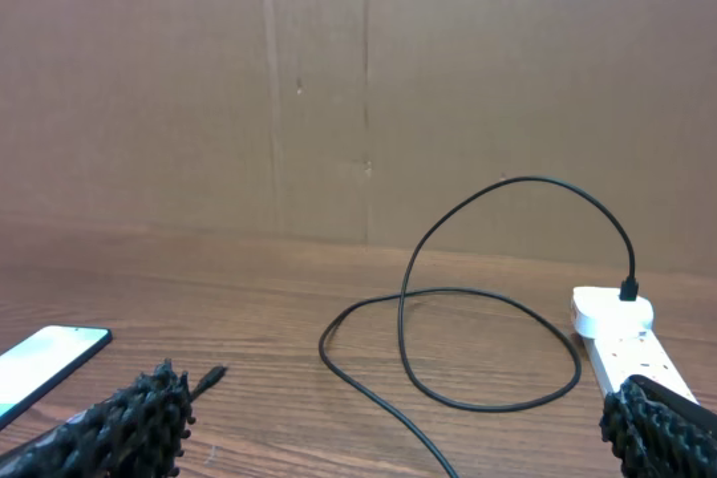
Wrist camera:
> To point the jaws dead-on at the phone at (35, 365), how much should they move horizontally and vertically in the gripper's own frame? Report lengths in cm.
33.6 centimeters to the left; 19.2 centimeters down
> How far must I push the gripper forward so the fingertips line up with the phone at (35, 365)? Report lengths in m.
about 0.225 meters
